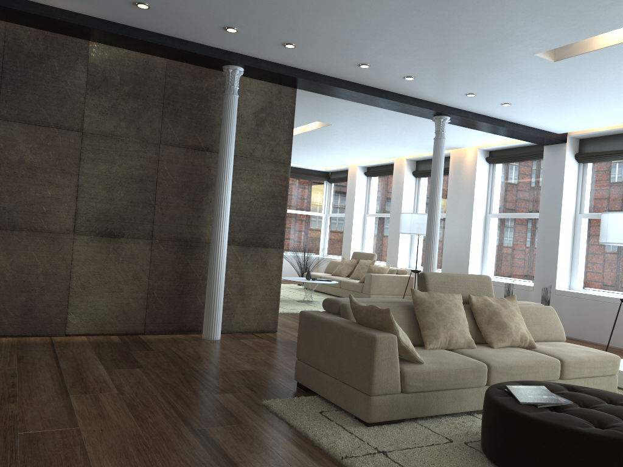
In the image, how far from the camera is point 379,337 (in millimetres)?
3311

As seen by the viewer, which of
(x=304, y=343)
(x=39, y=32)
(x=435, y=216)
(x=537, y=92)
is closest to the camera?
(x=304, y=343)

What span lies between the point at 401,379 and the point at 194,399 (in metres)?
1.38

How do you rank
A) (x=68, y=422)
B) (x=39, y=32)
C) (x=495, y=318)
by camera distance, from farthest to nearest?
(x=39, y=32) > (x=495, y=318) > (x=68, y=422)

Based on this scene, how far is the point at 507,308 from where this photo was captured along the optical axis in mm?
4535

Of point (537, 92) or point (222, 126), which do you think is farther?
point (537, 92)

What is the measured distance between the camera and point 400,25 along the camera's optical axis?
179 inches

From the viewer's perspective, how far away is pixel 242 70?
227 inches

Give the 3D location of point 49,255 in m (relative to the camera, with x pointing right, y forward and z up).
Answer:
(-2.51, 5.18, -0.21)

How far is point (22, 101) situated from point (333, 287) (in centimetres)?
703

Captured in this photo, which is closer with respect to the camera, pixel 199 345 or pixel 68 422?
pixel 68 422

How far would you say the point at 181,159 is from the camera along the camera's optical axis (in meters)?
5.76

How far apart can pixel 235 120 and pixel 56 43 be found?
1833 mm

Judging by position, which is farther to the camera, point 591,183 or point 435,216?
point 591,183

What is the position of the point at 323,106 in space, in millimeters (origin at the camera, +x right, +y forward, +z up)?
(174, 7538, 1772)

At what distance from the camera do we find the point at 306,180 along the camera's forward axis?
47.9ft

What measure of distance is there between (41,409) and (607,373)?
4.22 m

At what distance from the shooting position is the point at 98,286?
5.40 m

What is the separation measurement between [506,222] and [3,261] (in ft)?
25.3

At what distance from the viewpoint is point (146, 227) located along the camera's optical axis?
561cm

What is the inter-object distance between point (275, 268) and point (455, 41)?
10.3 ft

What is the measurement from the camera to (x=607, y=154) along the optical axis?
25.5ft

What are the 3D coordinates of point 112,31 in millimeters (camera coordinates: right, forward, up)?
(-1836, 4986, 1870)
